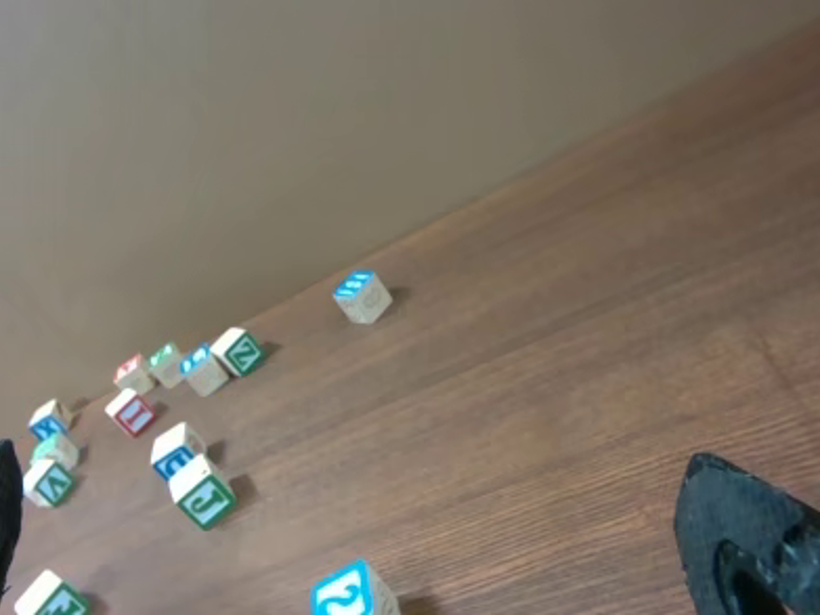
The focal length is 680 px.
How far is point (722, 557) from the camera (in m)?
0.083
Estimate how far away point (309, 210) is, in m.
0.645
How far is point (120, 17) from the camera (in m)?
0.574
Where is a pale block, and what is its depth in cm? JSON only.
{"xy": [177, 446], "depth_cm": 49.4}
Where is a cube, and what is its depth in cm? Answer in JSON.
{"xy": [200, 490], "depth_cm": 43.9}
